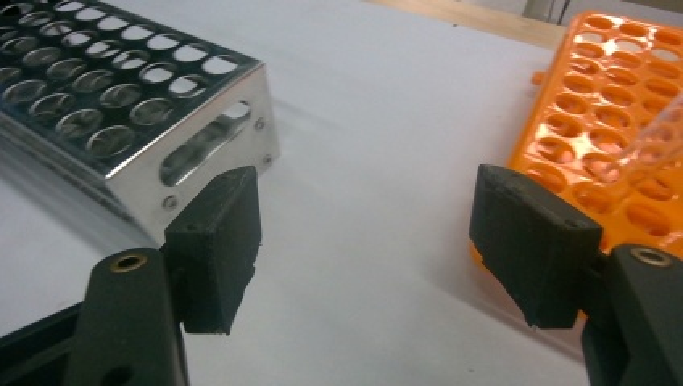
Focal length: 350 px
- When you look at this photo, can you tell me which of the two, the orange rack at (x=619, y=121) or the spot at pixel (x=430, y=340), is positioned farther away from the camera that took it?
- the orange rack at (x=619, y=121)
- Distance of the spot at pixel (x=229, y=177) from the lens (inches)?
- 3.7 in
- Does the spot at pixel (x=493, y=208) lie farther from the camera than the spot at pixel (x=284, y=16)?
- nope
